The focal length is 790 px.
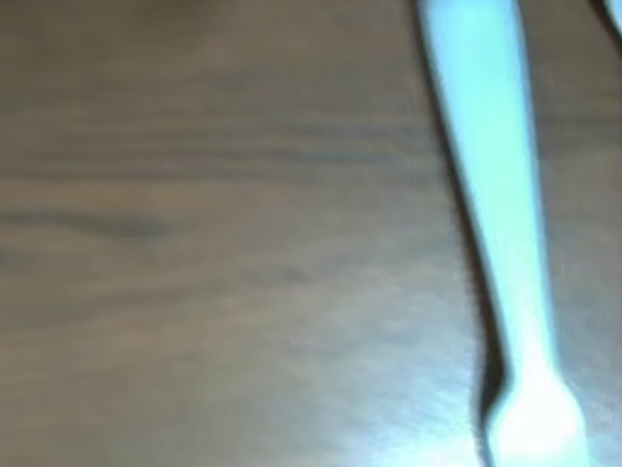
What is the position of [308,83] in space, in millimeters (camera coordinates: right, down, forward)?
(-1, -36, 186)

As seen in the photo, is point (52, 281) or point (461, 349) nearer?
point (52, 281)

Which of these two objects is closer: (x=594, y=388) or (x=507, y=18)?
(x=507, y=18)

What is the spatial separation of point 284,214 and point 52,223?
2.17 inches

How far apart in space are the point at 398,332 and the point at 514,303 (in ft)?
0.10

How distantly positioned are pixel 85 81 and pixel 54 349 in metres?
0.07

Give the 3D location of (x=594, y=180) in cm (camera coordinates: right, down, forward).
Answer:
(7.3, -1.4, 20.5)

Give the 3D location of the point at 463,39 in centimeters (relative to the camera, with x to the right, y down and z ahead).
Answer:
(3.5, -4.5, 18.2)

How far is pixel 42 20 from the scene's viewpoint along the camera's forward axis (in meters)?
0.17

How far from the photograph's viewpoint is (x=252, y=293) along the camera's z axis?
0.638 feet

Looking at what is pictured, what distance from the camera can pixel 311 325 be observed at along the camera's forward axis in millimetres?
199

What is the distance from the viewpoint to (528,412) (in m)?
0.21

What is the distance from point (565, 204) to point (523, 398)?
0.05 m

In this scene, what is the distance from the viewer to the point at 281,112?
187 millimetres

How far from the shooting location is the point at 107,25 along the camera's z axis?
0.17m

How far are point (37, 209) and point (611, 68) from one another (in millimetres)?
145

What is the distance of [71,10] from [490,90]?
3.88 inches

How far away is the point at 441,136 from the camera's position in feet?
0.64

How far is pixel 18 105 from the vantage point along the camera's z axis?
6.90 inches

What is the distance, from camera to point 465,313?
0.21 metres
